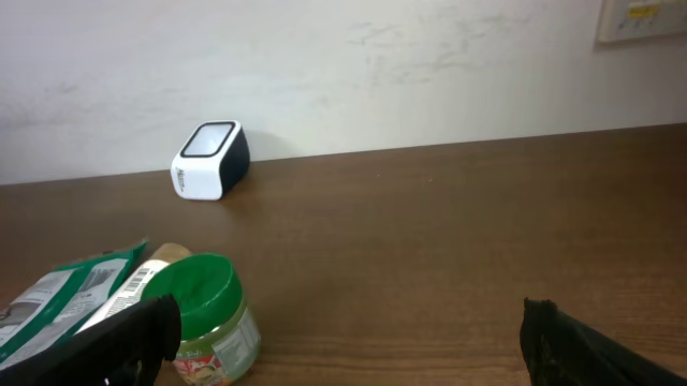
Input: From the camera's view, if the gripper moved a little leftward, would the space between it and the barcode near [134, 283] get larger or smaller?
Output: smaller
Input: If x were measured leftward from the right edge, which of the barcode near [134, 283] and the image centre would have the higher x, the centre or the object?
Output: the object
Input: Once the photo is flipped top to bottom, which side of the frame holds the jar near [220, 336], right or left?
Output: left
